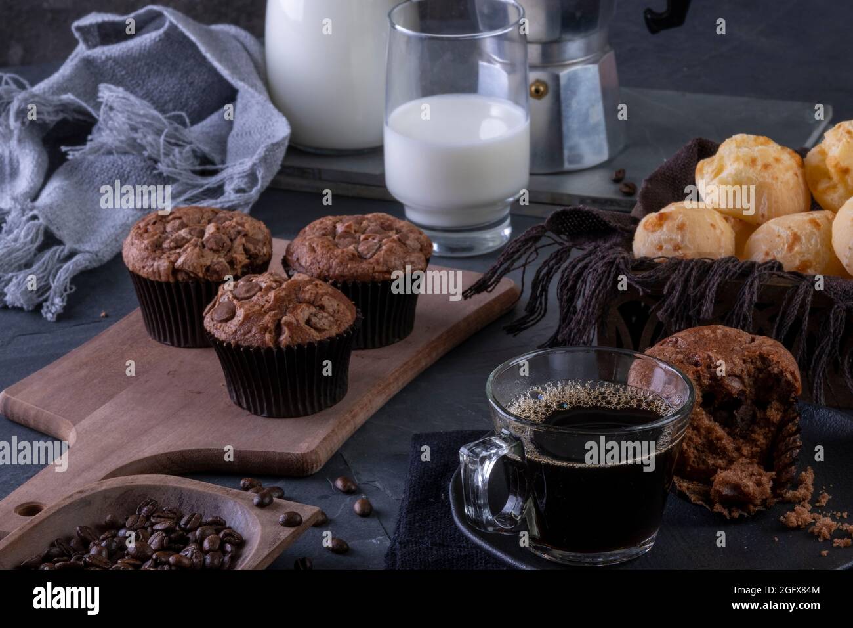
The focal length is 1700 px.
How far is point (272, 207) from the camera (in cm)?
105.9
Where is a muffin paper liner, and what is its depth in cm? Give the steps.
Pixel: (287, 374)
Edges: (225, 380), (348, 369)
Span in pixels = √((348 - 225)² + (380 - 369)²) = 123 px
Actual span ≈ 5.7 cm
Depth = focal length × actual span / span in pixels = 1700 × 5.7 / 123 = 78.8 cm
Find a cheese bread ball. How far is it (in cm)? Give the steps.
Pixel: (755, 173)
Edges: (696, 171), (808, 188)
Span in pixels = √((808 - 696)² + (188 - 171)²) = 113 px
Actual span ≈ 5.4 cm
Depth = focal length × actual span / span in pixels = 1700 × 5.4 / 113 = 81.2 cm
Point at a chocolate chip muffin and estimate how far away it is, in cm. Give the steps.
Pixel: (736, 418)
Edges: (724, 326), (747, 514)
Span in pixels = √((747 - 724)² + (514 - 326)²) = 189 px
Actual span ≈ 8.0 cm
Depth = focal length × actual span / span in pixels = 1700 × 8.0 / 189 = 72.0 cm
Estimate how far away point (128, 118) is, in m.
1.047
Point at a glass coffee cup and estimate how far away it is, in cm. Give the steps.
Pixel: (579, 453)
Edges: (500, 531), (665, 362)
Span in pixels = √((665 - 500)² + (531 - 362)²) = 236 px
Actual span ≈ 9.3 cm
Depth = focal length × actual span / span in pixels = 1700 × 9.3 / 236 = 67.0 cm
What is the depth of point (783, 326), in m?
0.754
